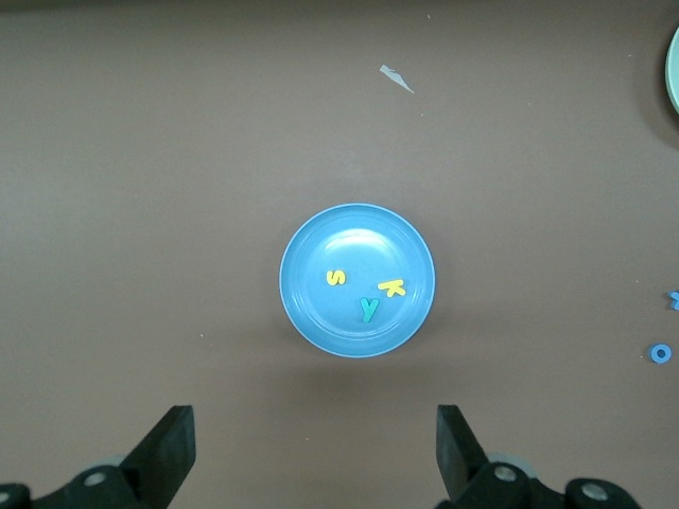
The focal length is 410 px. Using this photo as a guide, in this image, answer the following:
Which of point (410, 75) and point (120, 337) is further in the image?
point (120, 337)

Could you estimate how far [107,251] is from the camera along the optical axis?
22.06 inches

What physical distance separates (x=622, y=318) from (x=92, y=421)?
0.734 meters

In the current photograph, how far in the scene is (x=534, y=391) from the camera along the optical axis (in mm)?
543

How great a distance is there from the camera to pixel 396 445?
0.554 metres

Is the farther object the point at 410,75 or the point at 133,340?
the point at 133,340

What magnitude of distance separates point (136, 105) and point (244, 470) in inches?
20.44

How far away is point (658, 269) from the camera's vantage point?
1.731ft

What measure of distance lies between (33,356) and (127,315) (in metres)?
0.151

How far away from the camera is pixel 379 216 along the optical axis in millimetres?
527

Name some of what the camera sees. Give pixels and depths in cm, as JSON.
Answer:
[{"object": "blue plate", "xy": [350, 239], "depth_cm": 53.9}]

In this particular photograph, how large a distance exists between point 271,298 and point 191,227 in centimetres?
14.4

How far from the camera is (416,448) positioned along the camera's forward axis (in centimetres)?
55.3

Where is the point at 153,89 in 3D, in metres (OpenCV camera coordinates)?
(-0.253, -0.227, 0.545)

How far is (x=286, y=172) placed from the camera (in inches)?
21.39

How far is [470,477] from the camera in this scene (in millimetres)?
112

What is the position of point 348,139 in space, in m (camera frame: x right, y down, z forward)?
(0.007, -0.157, 0.537)
